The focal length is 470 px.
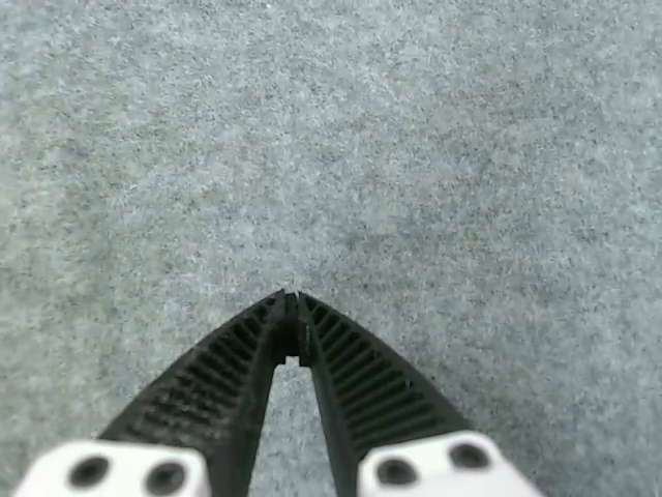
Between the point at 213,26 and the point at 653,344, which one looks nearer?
the point at 653,344

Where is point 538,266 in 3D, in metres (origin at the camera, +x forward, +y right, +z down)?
(0.178, 0.081, 0.009)

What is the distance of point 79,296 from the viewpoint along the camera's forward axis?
0.575ft

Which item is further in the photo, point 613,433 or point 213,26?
point 213,26

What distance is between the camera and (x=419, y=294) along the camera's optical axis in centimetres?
17.6

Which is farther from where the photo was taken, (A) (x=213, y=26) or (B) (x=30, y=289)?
(A) (x=213, y=26)

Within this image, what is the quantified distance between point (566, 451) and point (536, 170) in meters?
0.104

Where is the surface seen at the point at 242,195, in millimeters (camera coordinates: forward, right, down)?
(185, -33, -18)

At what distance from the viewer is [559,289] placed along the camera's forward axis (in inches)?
6.93

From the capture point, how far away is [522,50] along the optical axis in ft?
0.660

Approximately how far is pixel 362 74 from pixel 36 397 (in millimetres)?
175

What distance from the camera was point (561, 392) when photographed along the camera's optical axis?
16.7 centimetres

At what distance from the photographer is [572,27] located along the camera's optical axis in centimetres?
20.4

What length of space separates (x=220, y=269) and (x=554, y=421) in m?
0.131

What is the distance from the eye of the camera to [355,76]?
199mm

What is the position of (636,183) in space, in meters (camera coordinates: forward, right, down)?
(0.186, 0.123, -0.023)

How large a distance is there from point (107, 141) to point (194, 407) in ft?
0.457

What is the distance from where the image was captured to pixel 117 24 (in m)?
0.205

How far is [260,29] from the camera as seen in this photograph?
0.204 m

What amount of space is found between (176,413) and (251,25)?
6.77 inches

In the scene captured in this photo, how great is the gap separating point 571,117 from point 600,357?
96mm
